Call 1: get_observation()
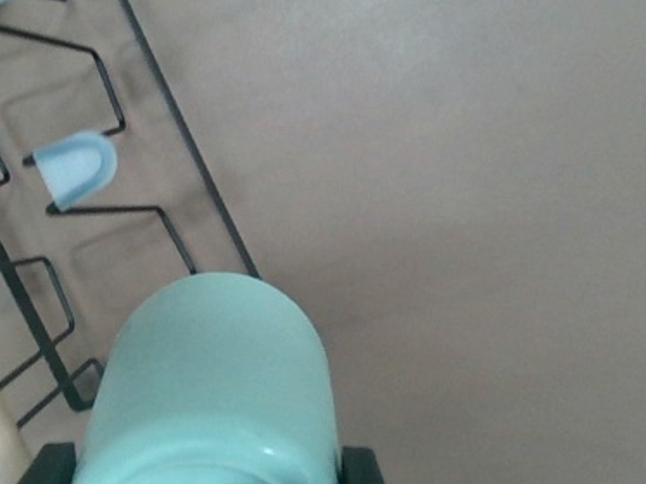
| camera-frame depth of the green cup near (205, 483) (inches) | 5.0 |
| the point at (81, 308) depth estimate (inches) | 14.7 |
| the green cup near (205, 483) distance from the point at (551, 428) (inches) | 11.7 |
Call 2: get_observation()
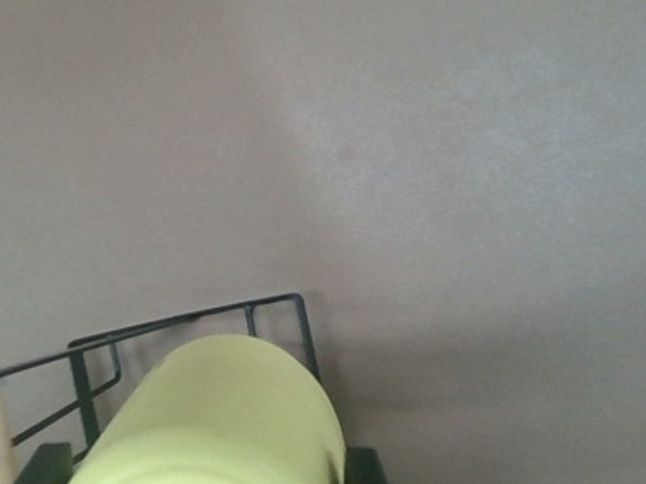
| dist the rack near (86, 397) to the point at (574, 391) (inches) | 9.7 |
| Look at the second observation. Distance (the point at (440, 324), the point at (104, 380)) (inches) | 7.2 |
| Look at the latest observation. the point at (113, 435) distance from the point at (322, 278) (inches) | 8.1 |
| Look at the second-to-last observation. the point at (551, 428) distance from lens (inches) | 14.9 |
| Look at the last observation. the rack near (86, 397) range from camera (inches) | 14.0 |
